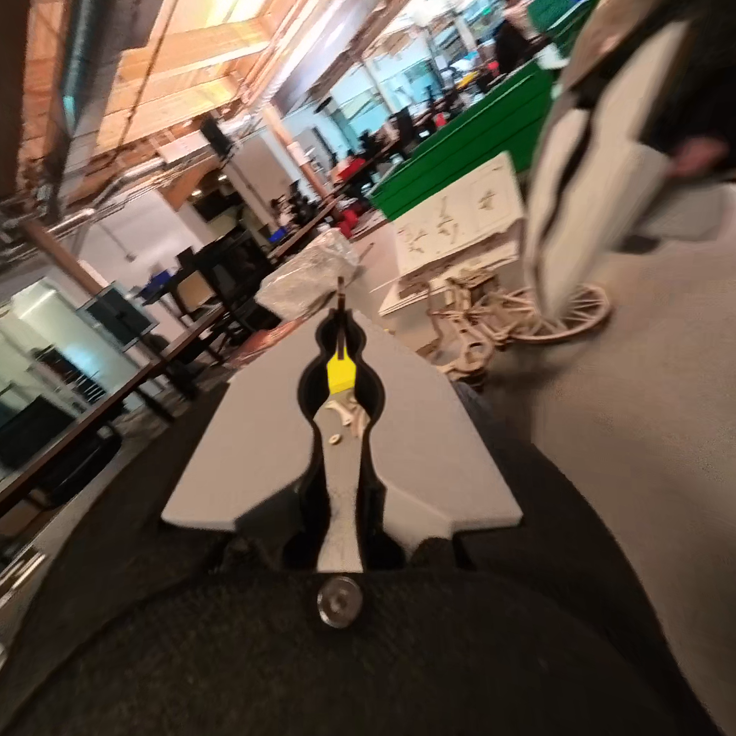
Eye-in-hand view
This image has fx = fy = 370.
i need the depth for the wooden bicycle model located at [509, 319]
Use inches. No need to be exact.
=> Approximately 10 in.
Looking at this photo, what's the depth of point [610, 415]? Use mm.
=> Somewhere near 179 mm.
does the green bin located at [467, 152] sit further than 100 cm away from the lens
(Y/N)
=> N
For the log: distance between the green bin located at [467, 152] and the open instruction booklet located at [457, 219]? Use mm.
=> approx 163 mm
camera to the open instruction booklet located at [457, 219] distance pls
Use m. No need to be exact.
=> 0.45 m, roughly.
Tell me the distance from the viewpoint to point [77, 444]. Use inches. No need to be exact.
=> Looks like 87 in.
